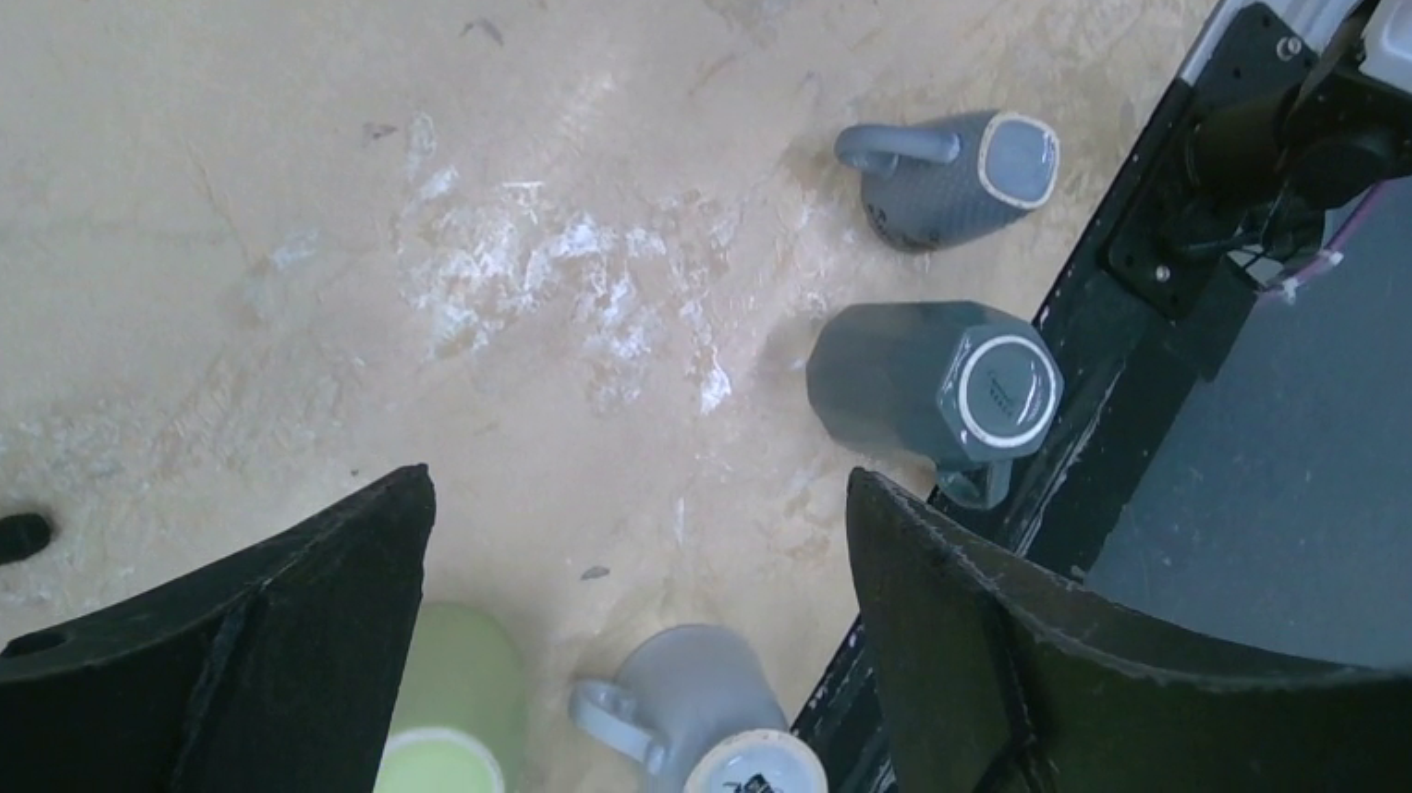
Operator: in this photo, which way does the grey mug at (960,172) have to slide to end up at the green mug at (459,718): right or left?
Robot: Left.
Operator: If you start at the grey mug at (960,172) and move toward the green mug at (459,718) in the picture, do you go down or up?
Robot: Down.
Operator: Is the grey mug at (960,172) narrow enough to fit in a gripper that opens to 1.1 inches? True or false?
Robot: False.
